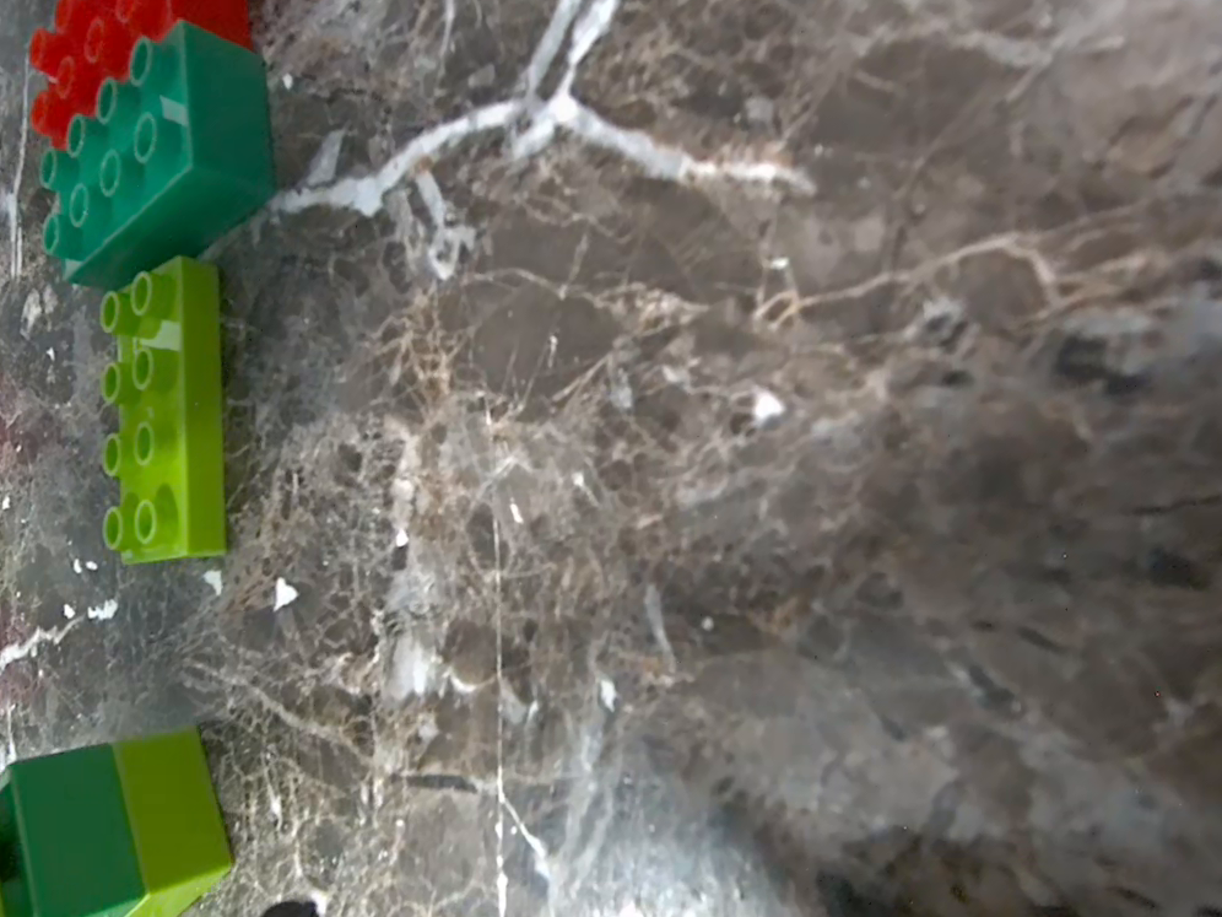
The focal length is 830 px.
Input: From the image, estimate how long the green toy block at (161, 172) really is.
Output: 7.0 centimeters.
